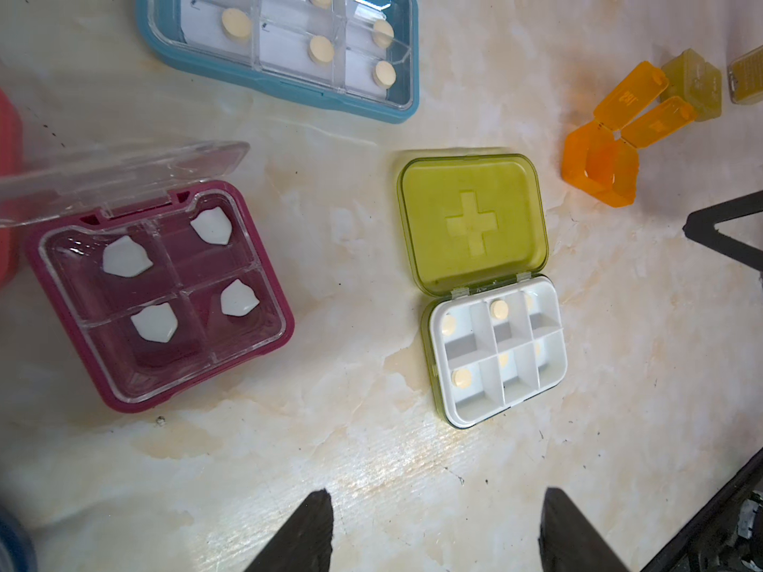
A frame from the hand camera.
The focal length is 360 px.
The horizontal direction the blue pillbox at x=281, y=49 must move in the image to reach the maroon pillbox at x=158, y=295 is left.
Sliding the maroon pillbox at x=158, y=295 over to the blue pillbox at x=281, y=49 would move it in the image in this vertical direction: up.
